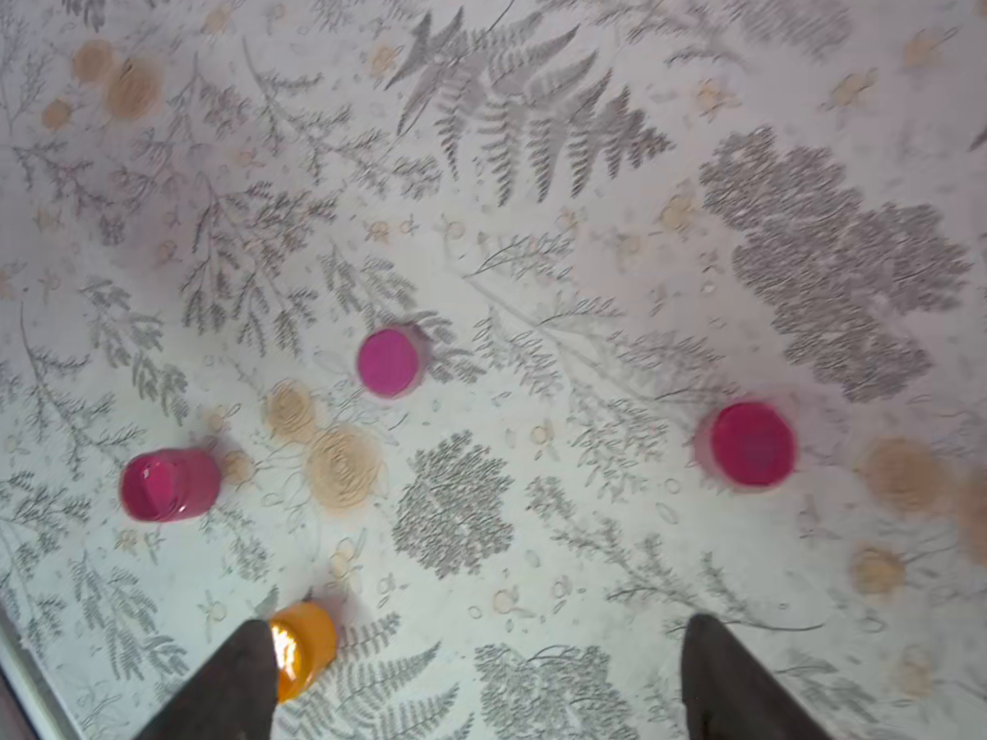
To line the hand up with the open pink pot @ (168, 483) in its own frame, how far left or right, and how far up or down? Left 14.4 cm and down 8.2 cm
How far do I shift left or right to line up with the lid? Right 11.0 cm
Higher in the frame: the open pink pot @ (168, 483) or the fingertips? The open pink pot @ (168, 483)
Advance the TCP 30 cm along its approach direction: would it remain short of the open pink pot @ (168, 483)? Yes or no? No
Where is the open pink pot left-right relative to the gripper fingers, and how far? Left 14.4 cm
